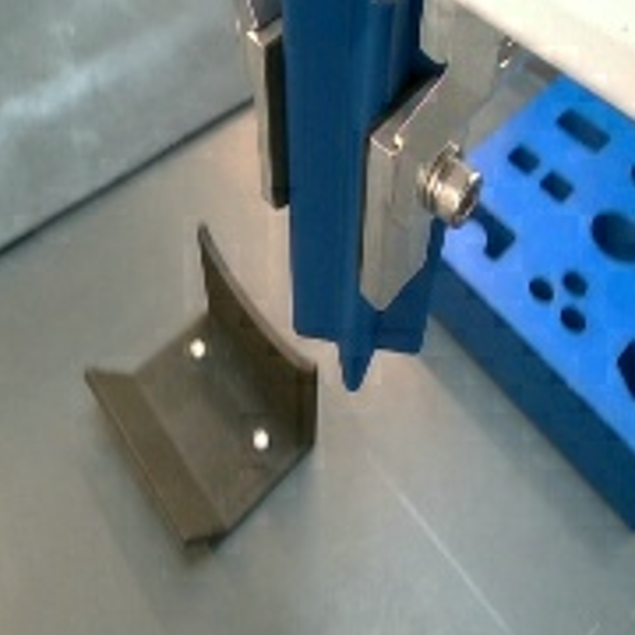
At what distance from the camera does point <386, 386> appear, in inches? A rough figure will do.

Roughly 16in from the viewpoint.

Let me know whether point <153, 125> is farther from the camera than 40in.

no

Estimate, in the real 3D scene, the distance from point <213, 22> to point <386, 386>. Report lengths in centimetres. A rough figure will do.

~33cm

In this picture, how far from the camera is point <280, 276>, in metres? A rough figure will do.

Depth: 0.46m.

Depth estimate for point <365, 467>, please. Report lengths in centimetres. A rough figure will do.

38cm from the camera.

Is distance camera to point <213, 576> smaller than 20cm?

no

